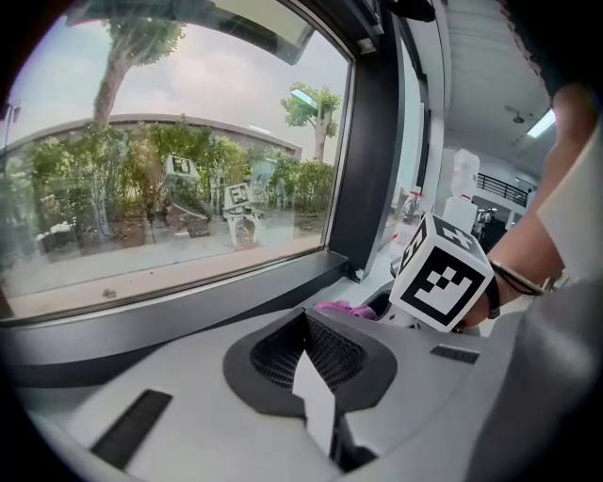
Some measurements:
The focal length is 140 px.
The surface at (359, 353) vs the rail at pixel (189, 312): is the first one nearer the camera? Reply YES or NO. YES
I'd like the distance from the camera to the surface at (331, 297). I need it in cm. About 27.7 centimeters
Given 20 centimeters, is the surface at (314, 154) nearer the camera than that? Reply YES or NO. NO
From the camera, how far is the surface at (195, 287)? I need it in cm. About 18.0 centimeters
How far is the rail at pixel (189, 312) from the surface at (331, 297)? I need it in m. About 0.243 meters
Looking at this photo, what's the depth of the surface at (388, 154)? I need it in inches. About 9.1 inches
